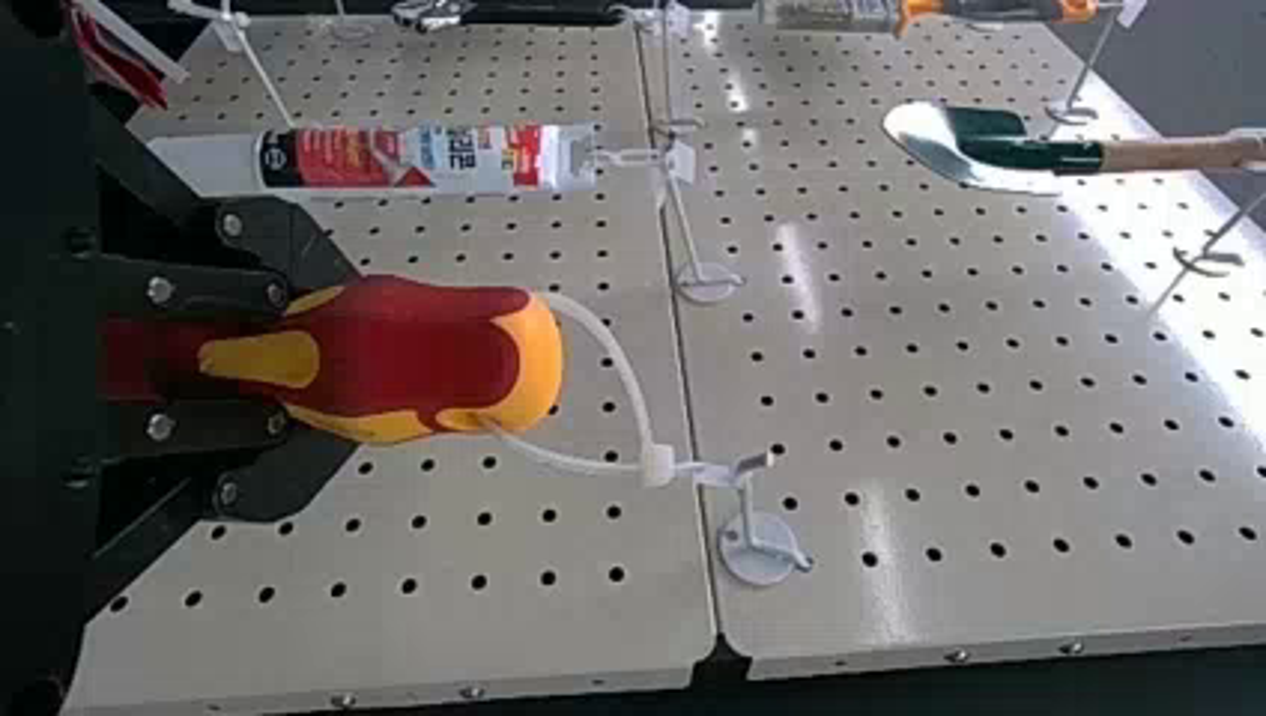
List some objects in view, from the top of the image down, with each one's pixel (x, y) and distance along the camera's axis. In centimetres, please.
- metal pegboard hook: [344, 28], 59.5 cm
- white zip tie: [604, 156], 32.2 cm
- metal pegboard hook: [1201, 264], 40.3 cm
- metal pegboard hook: [700, 281], 38.4 cm
- metal pegboard hook: [759, 550], 27.9 cm

